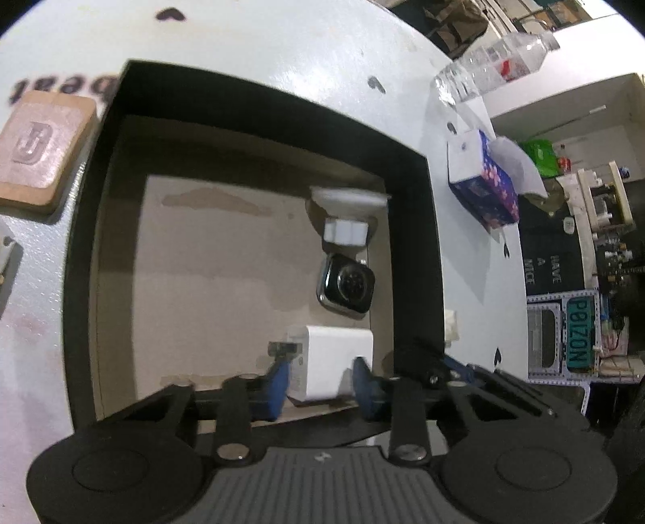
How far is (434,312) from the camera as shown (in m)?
0.186

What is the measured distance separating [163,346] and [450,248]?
0.979ft

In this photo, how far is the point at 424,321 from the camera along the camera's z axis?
0.192 metres

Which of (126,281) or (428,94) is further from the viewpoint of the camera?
(428,94)

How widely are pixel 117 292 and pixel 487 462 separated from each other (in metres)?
0.173

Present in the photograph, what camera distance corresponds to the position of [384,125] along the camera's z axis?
276mm

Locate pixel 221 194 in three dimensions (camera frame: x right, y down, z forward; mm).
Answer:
(-62, -63, 173)

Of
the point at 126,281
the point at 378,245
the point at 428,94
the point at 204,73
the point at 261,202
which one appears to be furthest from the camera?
the point at 428,94

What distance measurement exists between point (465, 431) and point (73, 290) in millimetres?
135

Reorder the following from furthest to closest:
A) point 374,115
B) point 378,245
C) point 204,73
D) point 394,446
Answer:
1. point 374,115
2. point 378,245
3. point 204,73
4. point 394,446

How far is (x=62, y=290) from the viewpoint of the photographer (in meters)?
0.070

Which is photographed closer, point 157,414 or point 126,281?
point 157,414

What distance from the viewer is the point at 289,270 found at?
197 mm

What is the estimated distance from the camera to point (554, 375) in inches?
41.79

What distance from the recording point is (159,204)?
15.1 centimetres

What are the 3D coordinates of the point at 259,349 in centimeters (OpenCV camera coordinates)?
(-3.8, 3.4, 18.0)

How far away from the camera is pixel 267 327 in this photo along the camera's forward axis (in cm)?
18.5

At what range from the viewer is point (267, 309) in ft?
0.610

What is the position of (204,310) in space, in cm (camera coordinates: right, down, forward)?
(-6.7, 0.9, 16.3)

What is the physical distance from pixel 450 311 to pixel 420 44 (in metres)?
0.472

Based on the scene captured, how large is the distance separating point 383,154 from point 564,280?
4.717ft

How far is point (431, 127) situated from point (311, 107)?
0.271 meters

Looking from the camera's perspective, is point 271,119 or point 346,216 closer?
point 271,119
